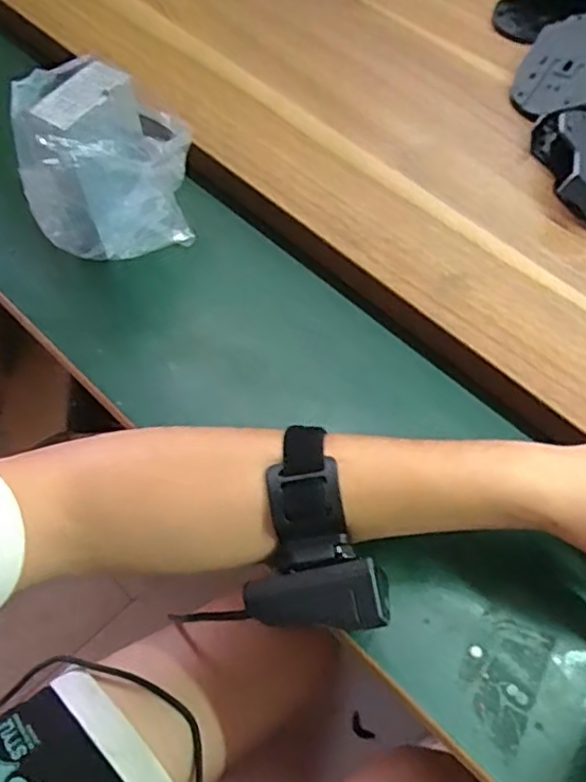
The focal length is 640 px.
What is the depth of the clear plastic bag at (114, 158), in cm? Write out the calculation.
Opposite edges: (93, 57), (93, 261)
Real size ~ 13.5 cm
Size in pixels = 261 - 57 = 204 px
Distance from the camera = focal length * real size / size in pixels = 640 * 13.5 / 204 = 42.4 cm
